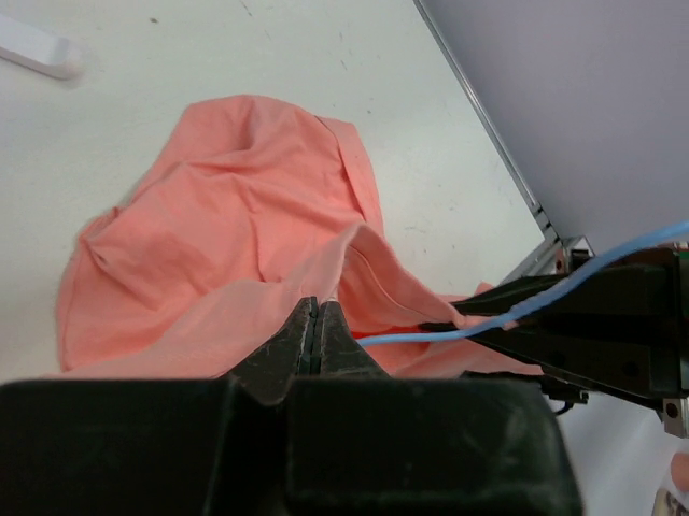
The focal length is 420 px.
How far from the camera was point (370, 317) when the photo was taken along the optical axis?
254 millimetres

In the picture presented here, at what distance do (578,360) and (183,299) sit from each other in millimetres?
322

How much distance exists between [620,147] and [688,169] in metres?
0.085

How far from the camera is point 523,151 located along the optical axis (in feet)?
2.319

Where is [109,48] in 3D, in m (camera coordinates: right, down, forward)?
(-0.224, -0.210, 0.412)

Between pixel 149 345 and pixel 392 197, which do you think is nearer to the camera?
pixel 149 345

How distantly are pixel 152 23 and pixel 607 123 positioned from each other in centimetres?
60.5

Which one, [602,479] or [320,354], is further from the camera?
[602,479]

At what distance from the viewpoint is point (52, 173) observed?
0.370 meters

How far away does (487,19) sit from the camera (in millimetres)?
643

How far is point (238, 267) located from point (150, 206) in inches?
3.84

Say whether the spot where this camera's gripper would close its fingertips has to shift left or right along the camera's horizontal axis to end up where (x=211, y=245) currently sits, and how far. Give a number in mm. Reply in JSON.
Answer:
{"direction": "left", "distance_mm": 116}

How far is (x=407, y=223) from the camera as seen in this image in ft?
1.807

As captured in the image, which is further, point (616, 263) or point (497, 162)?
point (497, 162)

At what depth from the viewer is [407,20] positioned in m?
0.623

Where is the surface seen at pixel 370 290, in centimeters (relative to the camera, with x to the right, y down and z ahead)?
(1.9, 1.6, 24.0)

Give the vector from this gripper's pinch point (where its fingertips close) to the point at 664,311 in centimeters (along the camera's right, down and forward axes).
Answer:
(14.0, 0.3, 2.2)

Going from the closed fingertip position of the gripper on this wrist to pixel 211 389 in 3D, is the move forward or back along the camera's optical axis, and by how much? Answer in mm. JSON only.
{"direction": "back", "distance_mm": 112}

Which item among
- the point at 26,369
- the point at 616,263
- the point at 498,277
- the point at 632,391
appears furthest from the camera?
the point at 498,277

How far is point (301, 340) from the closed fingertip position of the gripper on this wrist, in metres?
0.046

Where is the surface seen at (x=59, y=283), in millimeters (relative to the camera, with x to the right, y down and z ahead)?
(-237, 18, 358)

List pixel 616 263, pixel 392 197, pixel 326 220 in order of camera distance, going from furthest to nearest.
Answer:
pixel 392 197 → pixel 326 220 → pixel 616 263

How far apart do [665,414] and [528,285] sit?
0.086 m

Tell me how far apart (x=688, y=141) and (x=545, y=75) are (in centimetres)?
20.6

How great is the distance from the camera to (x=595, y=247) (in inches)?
27.78

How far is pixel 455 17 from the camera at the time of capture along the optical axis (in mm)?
674

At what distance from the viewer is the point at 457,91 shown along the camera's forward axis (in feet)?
2.118
